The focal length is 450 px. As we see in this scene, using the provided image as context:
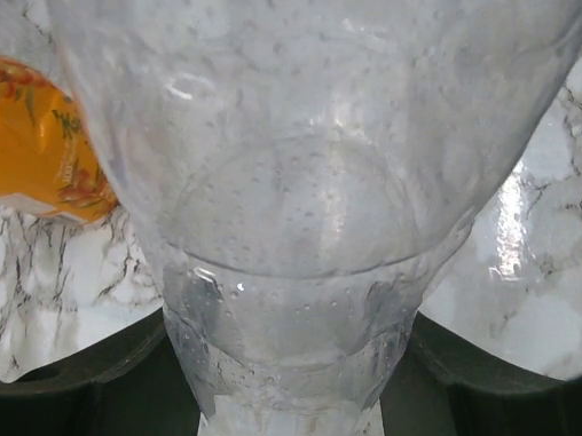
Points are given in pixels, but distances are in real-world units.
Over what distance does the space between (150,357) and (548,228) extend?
0.195 m

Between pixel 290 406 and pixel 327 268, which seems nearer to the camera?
pixel 327 268

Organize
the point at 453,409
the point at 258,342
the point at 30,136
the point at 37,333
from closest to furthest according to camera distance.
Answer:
the point at 453,409 < the point at 258,342 < the point at 30,136 < the point at 37,333

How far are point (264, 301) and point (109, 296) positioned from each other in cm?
19.4

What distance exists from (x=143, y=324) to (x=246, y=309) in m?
0.037

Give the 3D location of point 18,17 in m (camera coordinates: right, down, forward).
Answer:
(-0.184, -0.136, 0.315)

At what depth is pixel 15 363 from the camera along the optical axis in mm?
248

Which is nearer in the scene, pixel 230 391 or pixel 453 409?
pixel 453 409

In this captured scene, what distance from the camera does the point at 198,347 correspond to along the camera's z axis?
0.312 ft

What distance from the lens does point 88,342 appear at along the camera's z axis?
0.242 meters

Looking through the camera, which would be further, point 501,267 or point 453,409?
point 501,267

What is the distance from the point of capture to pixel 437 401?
6.9cm

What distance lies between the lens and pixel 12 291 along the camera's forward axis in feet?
0.854

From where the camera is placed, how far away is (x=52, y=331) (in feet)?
0.815

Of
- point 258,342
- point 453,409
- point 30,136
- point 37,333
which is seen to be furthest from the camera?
point 37,333

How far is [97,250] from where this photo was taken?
25.6 cm

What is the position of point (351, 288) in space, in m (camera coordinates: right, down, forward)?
(0.011, 0.013, 0.079)

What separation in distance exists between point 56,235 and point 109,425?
222 mm

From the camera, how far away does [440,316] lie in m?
0.209

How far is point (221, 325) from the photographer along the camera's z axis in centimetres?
8.6

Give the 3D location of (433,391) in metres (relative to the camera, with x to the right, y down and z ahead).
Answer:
(0.023, 0.028, 0.070)

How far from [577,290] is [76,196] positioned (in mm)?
247

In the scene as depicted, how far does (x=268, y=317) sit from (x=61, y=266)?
217mm
